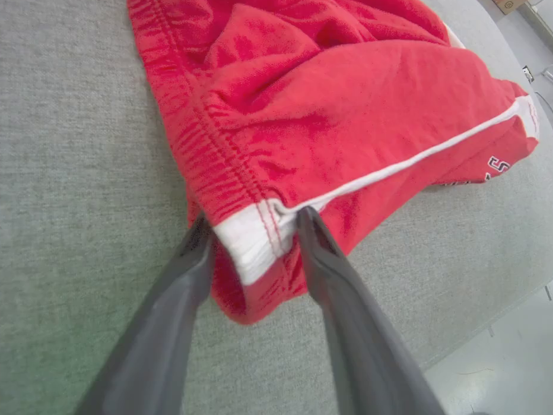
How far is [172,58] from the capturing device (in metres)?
0.121

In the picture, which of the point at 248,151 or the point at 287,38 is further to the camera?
the point at 287,38

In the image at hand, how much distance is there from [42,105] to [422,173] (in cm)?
18.5

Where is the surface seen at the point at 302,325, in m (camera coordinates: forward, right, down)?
(0.142, 0.012, 0.056)

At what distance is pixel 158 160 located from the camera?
0.115m

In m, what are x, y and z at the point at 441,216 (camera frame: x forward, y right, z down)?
(0.222, 0.119, 0.006)

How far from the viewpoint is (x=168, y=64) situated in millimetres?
120

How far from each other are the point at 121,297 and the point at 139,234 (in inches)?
0.93

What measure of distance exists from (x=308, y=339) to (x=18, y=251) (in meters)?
0.124

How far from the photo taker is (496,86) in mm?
210

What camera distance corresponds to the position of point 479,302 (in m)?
0.233

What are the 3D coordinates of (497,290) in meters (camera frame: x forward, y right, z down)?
(0.251, 0.179, 0.067)

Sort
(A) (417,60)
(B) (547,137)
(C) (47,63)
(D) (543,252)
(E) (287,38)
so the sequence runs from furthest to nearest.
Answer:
(B) (547,137) > (D) (543,252) > (A) (417,60) > (E) (287,38) > (C) (47,63)

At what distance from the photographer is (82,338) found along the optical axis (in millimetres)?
92

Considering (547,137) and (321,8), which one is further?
(547,137)

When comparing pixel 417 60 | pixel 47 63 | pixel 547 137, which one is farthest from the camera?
pixel 547 137

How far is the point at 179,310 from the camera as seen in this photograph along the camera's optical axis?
69 mm

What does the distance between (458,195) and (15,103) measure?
0.917 feet

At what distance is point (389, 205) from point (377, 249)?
29 millimetres

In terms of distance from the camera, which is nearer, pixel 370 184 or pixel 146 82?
pixel 146 82

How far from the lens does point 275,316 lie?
134 mm

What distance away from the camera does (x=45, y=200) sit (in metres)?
0.091

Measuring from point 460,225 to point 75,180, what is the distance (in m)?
0.253
